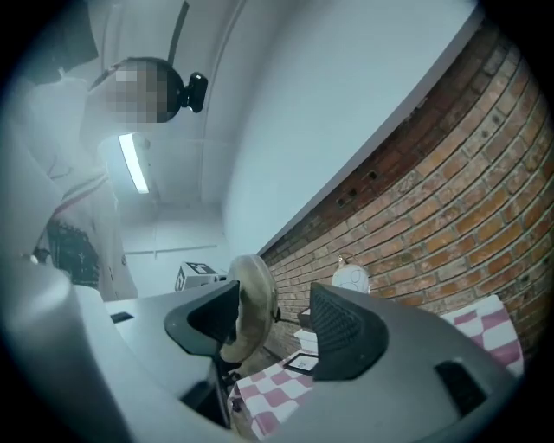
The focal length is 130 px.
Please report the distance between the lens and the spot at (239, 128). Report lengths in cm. 157.4 centimetres from the camera.
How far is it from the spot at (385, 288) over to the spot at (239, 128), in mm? approx 2195 millimetres
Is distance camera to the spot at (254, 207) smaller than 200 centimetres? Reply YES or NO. YES
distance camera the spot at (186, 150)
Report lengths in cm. I'd estimate 162.0 centimetres.
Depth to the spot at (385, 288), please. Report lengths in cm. 42.1 centimetres from the camera.
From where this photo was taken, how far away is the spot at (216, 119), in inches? I'd estimate 55.9 inches.
